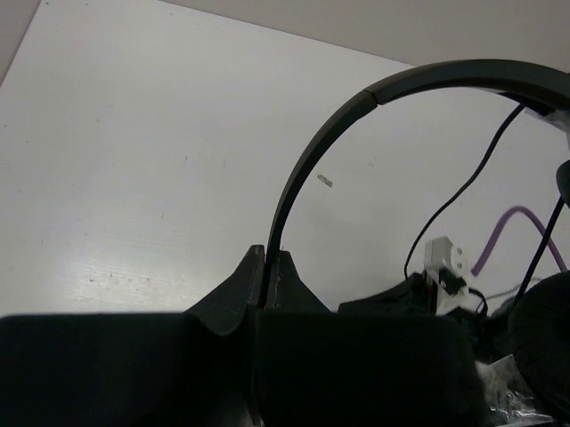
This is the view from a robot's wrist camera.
Operator: i need the depth for point (303, 19)
Robot: approximately 667 millimeters
Operator: Point (484, 159) is how far from the camera?
Robot: approximately 693 millimeters
Operator: what depth is point (378, 185) at
Robot: approximately 634 millimeters
